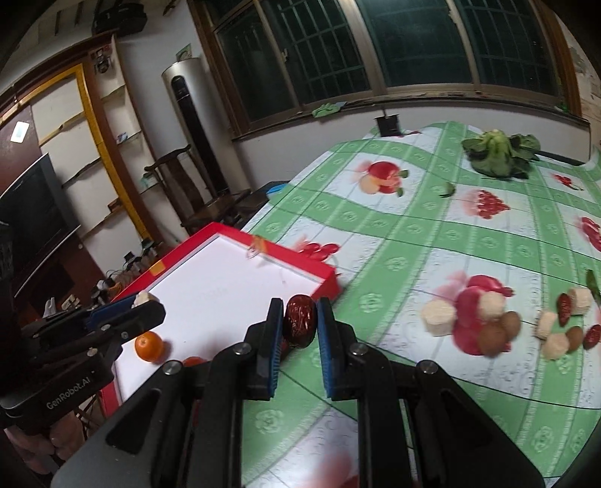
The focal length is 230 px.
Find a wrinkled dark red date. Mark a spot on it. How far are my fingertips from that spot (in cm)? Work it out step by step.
Where the fingertips would meet: at (300, 311), depth ≈ 12.9 cm
Wrinkled dark red date: at (298, 322), depth ≈ 10.4 cm
Ahead = object depth − fingertip depth = 10.4 − 12.9 = -2.5 cm
Right of the fingertips ≈ -0.1 cm
Down from the fingertips ≈ -0.2 cm
Total distance = √(ahead² + right² + down²) = √((-2.5)² + (-0.1)² + (-0.2)²) = 2.5 cm
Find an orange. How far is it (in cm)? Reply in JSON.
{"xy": [148, 346], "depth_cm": 17.8}
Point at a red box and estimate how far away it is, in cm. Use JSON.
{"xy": [300, 258], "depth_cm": 24.1}
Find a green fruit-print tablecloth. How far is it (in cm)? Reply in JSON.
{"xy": [413, 233], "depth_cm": 25.9}
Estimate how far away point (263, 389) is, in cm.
6.1
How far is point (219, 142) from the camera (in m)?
1.665
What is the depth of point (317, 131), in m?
1.439
